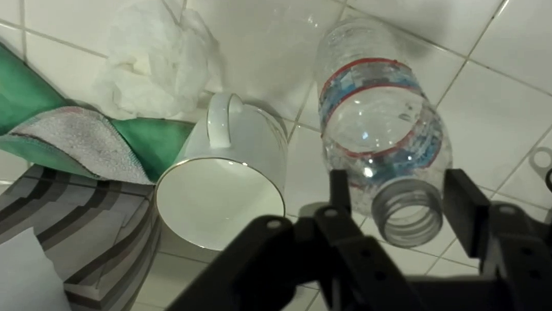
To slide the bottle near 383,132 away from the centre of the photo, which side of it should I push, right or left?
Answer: left
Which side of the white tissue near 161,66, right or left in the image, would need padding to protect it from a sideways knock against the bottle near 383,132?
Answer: right
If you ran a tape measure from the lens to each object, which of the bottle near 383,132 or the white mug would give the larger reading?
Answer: the white mug
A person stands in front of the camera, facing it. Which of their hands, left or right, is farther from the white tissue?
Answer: left
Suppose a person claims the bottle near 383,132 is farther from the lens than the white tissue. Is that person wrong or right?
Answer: wrong
